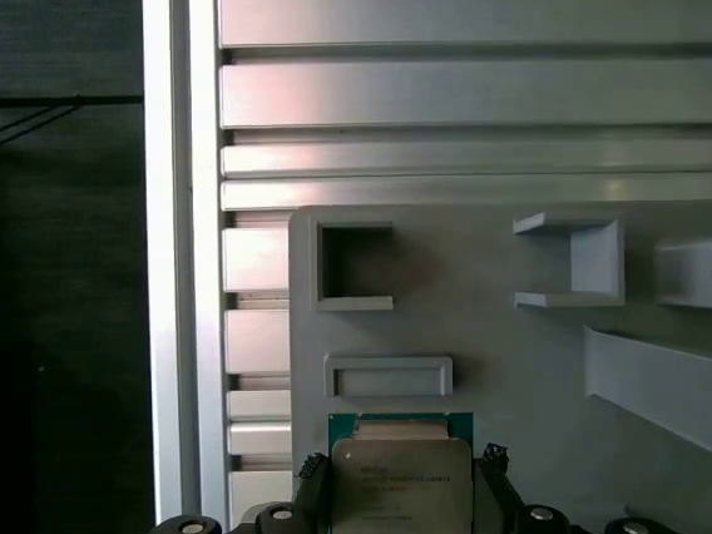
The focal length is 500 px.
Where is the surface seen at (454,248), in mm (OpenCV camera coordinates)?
(47, -9, 235)

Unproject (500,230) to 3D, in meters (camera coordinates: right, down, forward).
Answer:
(0.069, -0.018, 0.235)

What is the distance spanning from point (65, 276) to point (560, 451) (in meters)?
1.115

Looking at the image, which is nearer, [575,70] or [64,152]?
[575,70]

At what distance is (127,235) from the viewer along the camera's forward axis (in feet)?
3.528

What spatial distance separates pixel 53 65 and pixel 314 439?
1190 mm

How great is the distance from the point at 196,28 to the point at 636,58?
21.7cm

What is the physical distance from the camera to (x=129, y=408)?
3.489 feet

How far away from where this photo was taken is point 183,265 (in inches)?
9.67

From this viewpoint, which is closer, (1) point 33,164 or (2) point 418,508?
(2) point 418,508

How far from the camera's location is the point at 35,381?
1076mm

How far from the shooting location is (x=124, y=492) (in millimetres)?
1061

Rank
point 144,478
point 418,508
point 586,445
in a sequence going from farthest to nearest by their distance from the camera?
point 144,478 → point 586,445 → point 418,508

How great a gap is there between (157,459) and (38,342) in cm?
102.3

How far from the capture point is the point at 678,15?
0.784 ft

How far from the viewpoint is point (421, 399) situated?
0.760ft

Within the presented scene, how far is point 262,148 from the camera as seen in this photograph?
0.244m

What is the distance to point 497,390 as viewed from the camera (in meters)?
0.234

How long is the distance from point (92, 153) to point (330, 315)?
1.047 m

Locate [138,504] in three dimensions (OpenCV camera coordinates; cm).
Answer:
(-46.6, 51.0, 105.9)

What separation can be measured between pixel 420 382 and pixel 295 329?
6.4 cm

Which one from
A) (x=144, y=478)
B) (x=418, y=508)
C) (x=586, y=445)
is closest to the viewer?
(x=418, y=508)

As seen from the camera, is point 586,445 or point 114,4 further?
point 114,4
